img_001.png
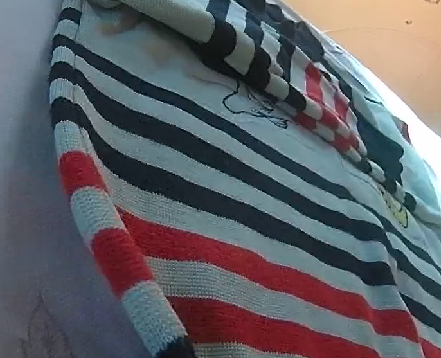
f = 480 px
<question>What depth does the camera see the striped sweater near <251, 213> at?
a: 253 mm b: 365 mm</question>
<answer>a: 253 mm</answer>
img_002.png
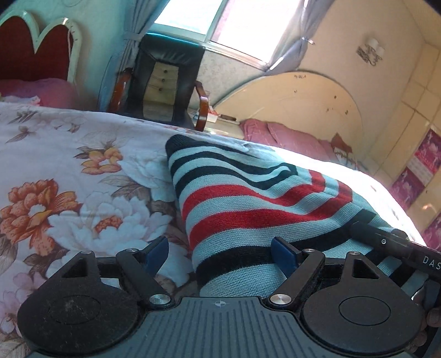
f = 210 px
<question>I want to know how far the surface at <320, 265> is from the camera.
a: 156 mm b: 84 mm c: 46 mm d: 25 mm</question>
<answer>b: 84 mm</answer>
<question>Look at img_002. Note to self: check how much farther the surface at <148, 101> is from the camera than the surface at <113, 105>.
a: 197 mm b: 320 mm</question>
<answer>b: 320 mm</answer>
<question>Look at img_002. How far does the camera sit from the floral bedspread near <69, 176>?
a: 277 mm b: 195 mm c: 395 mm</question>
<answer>b: 195 mm</answer>
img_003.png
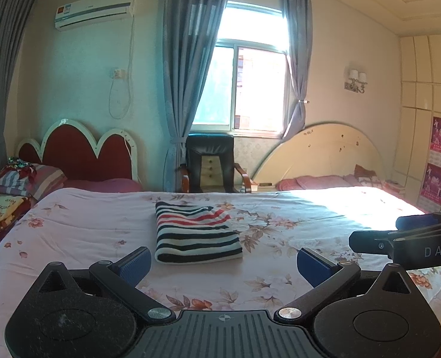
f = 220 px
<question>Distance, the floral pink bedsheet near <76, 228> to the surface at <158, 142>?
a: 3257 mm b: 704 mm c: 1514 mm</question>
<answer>c: 1514 mm</answer>
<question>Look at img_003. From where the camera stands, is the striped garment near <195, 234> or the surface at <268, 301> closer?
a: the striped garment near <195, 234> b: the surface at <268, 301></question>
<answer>b: the surface at <268, 301></answer>
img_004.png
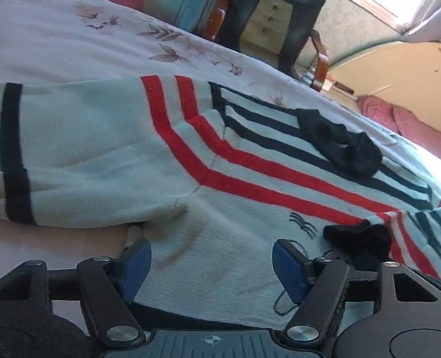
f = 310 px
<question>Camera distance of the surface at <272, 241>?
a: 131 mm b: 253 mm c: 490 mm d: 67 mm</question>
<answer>b: 253 mm</answer>
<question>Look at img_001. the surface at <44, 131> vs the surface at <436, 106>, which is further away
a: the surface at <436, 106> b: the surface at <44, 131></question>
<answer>a: the surface at <436, 106></answer>
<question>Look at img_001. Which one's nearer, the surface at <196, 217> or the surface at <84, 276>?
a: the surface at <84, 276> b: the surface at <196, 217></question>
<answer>a: the surface at <84, 276></answer>
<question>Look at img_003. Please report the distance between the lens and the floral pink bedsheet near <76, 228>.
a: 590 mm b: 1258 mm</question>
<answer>a: 590 mm</answer>
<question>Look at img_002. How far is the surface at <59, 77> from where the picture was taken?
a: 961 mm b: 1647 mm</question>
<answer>a: 961 mm</answer>
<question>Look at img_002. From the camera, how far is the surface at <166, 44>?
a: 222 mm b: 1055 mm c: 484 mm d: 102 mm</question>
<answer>b: 1055 mm</answer>
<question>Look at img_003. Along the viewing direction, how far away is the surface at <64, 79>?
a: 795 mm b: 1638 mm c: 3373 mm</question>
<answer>b: 1638 mm</answer>
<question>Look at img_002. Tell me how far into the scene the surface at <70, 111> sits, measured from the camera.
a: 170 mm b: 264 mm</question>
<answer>b: 264 mm</answer>
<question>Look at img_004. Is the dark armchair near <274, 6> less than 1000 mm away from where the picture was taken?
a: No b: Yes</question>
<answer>a: No</answer>
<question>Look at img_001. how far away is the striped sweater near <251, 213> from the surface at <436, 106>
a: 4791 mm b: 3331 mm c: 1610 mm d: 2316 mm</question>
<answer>d: 2316 mm</answer>
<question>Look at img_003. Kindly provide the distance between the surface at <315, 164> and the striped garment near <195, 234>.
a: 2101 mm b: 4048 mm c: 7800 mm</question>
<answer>a: 2101 mm</answer>
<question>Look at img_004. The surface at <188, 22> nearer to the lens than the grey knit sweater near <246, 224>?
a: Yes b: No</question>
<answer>b: No</answer>
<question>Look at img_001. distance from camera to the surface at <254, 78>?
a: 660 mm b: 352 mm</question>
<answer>b: 352 mm</answer>
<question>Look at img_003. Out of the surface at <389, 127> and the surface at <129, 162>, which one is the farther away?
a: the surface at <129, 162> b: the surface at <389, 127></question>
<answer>b: the surface at <389, 127></answer>
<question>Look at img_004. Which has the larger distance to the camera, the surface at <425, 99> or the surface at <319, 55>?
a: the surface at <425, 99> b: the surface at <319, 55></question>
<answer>a: the surface at <425, 99></answer>
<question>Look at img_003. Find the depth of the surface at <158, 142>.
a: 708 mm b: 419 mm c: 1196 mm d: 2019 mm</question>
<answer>d: 2019 mm</answer>
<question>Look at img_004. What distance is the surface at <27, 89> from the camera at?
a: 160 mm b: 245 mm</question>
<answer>b: 245 mm</answer>
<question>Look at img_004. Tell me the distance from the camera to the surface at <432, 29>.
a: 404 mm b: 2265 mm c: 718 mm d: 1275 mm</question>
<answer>d: 1275 mm</answer>
